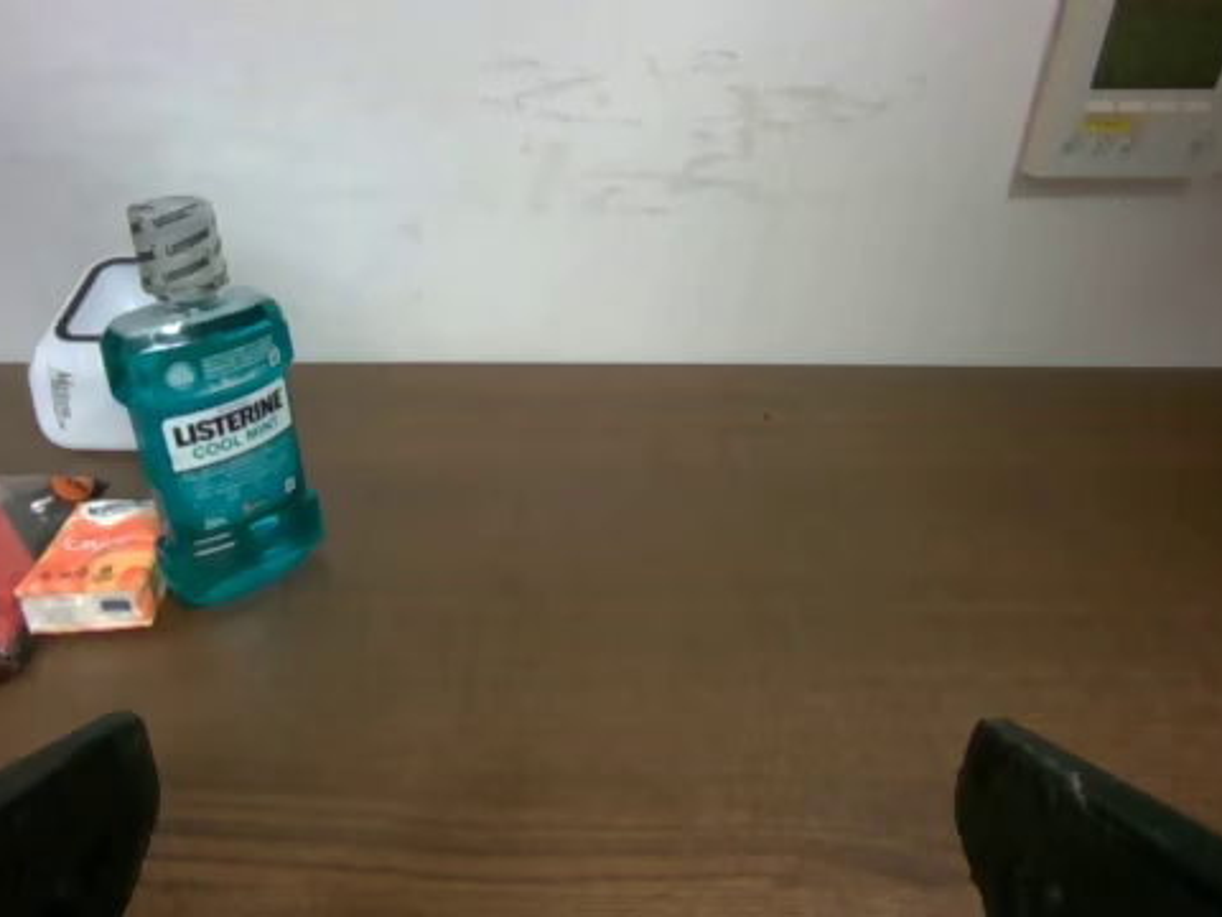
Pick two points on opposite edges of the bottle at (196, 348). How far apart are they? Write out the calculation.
Actual size ≈ 17.5 cm
Edges: (154, 199), (263, 584)
Apparent size = √((263 − 154)² + (584 − 199)²) = 400 px
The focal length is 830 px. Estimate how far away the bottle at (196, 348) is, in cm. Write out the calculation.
Depth = focal length × actual size ÷ apparent size = 830 × 17.5 ÷ 400 = 36.3 cm
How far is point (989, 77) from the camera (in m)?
0.570
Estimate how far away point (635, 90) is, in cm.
57.0
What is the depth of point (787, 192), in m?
0.605
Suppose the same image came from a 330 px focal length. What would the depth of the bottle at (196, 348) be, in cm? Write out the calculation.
Depth = focal length × actual size ÷ apparent size = 330 × 17.5 ÷ 400 = 14.4 cm
